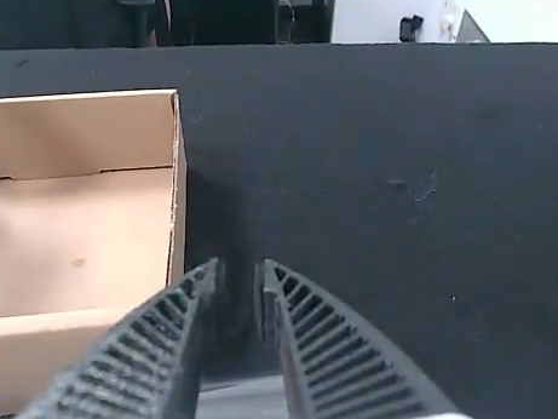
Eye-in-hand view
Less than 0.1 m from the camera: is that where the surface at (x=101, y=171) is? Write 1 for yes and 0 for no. 0
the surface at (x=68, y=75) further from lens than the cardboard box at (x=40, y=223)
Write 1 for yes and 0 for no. 1
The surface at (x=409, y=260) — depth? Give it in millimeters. 268
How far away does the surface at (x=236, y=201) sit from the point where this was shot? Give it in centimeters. 30.4
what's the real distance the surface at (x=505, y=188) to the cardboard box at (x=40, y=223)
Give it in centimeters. 25.6
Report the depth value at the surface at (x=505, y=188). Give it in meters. 0.302
